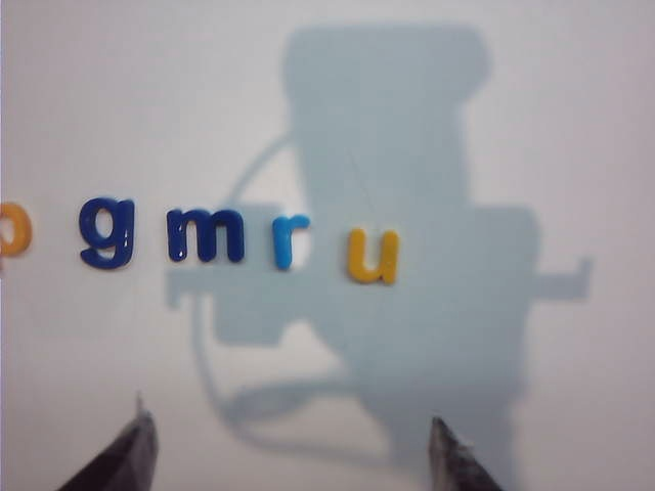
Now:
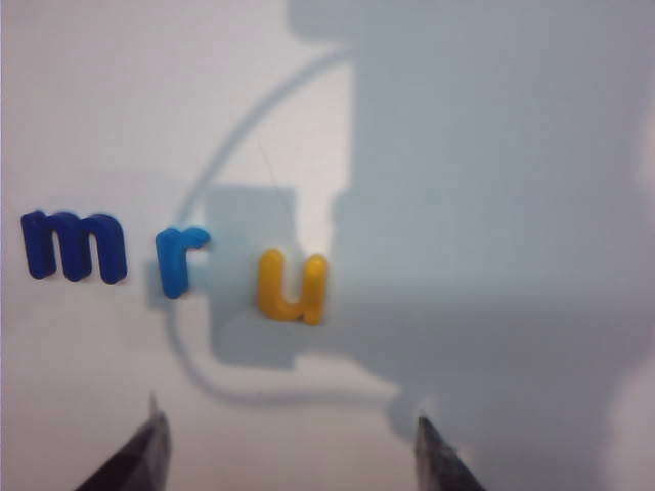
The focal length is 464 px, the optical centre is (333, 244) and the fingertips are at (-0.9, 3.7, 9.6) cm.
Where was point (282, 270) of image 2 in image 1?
[364, 244]
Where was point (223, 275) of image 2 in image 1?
[318, 250]
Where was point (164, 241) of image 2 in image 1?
[277, 226]
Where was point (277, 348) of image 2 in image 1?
[361, 303]
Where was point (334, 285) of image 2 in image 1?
[404, 254]
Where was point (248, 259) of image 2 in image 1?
[338, 236]
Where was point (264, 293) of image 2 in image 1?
[351, 261]
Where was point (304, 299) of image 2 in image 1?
[382, 263]
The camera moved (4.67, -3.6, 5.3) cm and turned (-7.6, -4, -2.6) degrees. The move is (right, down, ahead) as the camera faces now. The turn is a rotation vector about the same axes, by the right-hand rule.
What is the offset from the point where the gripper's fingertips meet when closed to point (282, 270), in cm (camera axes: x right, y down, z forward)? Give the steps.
Match in image 1: (364, 244)
Lens distortion: small
Without the rotation = (364, 244) rotated by (7.6, 4, 2.6) degrees = (399, 184)
Parallax in x = 399 - 282 = 117 px
Pixels from centre = 399 - 333 = 66 px
Depth = (focal length * move right - pixels from centre * move ahead) / parallax = (464 * 4.67 - 66 * 5.3) / 117 = (2166.88 - 349.8) / 117 = 1817.08 / 117 = 15.5 cm
Right of the camera = (x - centre x) * depth / focal length = (282 - 333) * 15.5 / 464 = -1.7 cm
Down from the camera = (y - centre y) * depth / focal length = (270 - 244) * 15.5 / 464 = 0.9 cm
From the fingertips = (right, down, depth) - fingertips = (-1.7, 0.9, 15.5) - (-0.9, 3.7, 9.6) = (-0.8, -2.8, 5.9) cm
Between the fingers? no
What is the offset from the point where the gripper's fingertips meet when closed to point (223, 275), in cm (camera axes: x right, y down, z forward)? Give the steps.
Match in image 1: (318, 250)
Lens distortion: small
Without the rotation = (318, 250) rotated by (7.6, 4, 2.6) degrees = (352, 188)
Parallax in x = 352 - 223 = 129 px
Pixels from centre = 352 - 333 = 19 px
Depth = (focal length * move right - pixels from centre * move ahead) / parallax = (464 * 4.67 - 19 * 5.3) / 129 = (2166.88 - 100.7) / 129 = 2066.18 / 129 = 16.0 cm
Right of the camera = (x - centre x) * depth / focal length = (223 - 333) * 16.0 / 464 = -3.8 cm
Down from the camera = (y - centre y) * depth / focal length = (275 - 244) * 16.0 / 464 = 1.1 cm
From the fingertips = (right, down, depth) - fingertips = (-3.8, 1.1, 16.0) - (-0.9, 3.7, 9.6) = (-2.9, -2.6, 6.4) cm
Between the fingers? no
